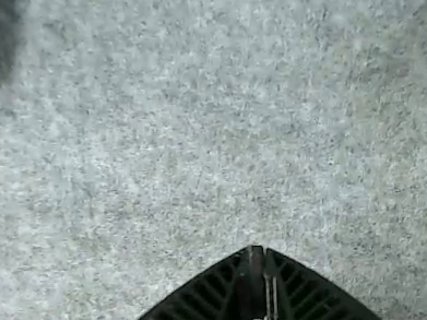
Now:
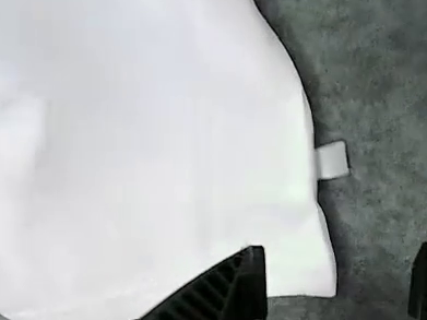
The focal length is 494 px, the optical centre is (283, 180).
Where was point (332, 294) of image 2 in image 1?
out of view
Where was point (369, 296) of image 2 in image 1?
out of view
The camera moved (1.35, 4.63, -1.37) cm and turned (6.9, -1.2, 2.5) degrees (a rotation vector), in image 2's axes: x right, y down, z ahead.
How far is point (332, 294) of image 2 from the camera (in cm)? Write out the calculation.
Match in image 1: out of view, so can't triangulate
Depth by eye ≈ 22.8 cm
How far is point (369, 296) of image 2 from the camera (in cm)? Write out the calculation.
Match in image 1: out of view, so can't triangulate
Depth by eye ≈ 22.9 cm
